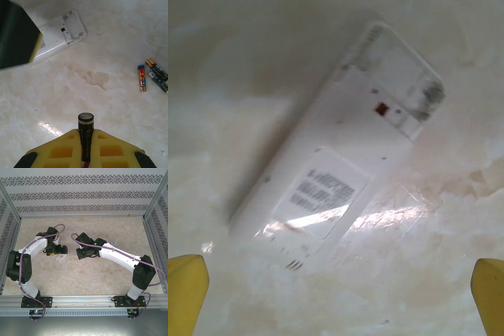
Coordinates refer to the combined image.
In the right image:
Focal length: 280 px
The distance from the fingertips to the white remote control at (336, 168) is 2.0 in.
